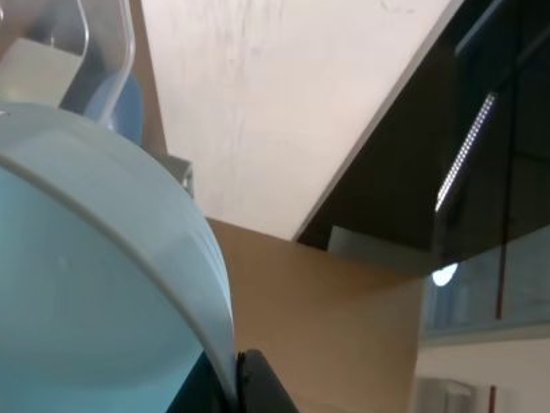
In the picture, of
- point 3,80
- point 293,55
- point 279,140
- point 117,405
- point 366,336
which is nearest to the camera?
point 117,405

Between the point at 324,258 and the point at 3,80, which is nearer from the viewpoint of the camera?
the point at 3,80

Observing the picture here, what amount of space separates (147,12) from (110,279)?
1.808ft

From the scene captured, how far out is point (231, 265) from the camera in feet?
4.139

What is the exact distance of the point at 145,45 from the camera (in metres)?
0.629

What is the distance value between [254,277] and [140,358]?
113.8cm

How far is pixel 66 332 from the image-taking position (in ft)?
0.414

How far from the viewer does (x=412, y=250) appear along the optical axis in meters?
1.292

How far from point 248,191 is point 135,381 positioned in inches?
36.91

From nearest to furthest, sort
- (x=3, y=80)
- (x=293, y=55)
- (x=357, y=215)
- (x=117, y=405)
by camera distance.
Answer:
1. (x=117, y=405)
2. (x=3, y=80)
3. (x=293, y=55)
4. (x=357, y=215)

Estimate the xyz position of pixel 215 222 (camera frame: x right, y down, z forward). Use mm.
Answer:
(-181, 49, 1303)

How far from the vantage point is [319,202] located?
3.365ft

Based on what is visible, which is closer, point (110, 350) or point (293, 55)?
point (110, 350)

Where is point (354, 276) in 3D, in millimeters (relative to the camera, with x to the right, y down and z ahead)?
(227, 205, 1305)

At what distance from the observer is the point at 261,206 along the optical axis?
1.125m

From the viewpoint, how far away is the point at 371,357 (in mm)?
1233

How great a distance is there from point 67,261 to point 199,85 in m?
0.627

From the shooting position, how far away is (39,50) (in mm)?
297

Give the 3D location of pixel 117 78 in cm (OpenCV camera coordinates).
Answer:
(-11.2, -9.1, 30.2)

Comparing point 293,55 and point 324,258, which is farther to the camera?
point 324,258

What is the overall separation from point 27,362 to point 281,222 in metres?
1.080

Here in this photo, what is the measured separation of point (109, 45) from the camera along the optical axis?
0.983 ft

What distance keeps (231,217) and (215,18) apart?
74.6 cm
